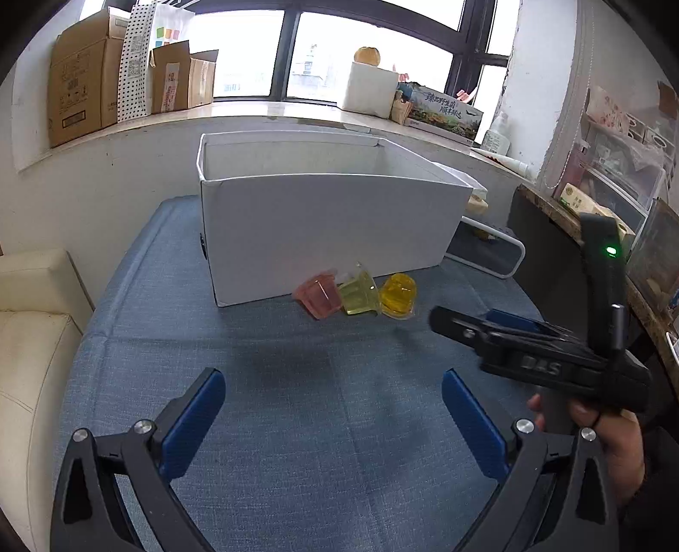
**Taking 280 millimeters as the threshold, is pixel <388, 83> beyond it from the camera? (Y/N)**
Y.

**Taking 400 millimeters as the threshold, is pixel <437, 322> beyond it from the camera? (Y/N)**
N.

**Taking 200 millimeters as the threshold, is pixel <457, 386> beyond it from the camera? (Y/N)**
N.

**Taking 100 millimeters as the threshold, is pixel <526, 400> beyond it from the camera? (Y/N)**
Y.

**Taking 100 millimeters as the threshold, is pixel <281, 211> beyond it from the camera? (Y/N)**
Y.

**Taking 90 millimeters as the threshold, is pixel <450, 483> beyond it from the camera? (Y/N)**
Y.

